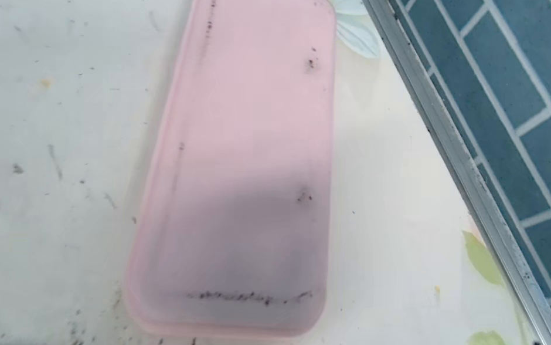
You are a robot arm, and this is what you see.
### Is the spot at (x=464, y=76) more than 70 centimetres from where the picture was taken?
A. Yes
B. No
B.

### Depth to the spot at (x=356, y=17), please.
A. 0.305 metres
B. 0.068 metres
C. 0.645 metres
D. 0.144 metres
A.

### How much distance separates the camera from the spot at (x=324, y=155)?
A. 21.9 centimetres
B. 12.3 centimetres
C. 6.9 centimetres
A.

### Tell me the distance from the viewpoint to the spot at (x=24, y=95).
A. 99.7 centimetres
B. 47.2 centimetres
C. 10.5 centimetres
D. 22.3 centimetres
D.

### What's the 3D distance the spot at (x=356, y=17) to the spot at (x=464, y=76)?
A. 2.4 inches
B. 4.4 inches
B.

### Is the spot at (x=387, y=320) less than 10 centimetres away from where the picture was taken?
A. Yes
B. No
B.

